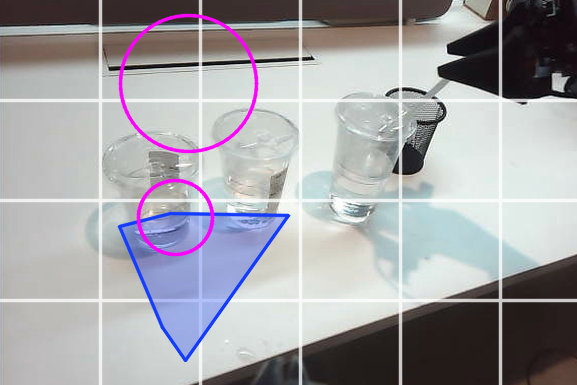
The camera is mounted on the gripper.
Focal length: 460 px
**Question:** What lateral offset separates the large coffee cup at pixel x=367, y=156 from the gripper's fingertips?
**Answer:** right 0.048 m

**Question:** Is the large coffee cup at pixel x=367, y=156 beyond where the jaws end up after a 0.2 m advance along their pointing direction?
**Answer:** yep

